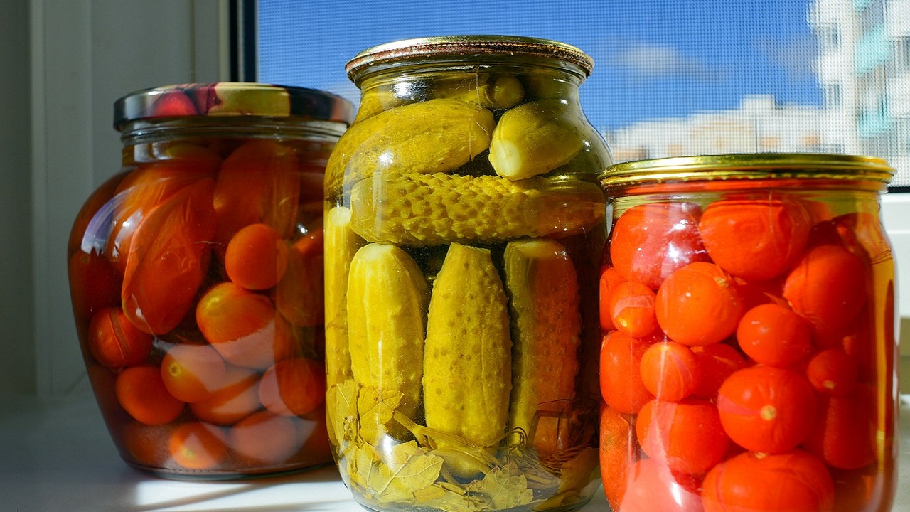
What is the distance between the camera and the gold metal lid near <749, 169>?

15.1 inches

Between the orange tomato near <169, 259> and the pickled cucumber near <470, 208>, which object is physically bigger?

the pickled cucumber

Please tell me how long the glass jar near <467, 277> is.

6.3 inches

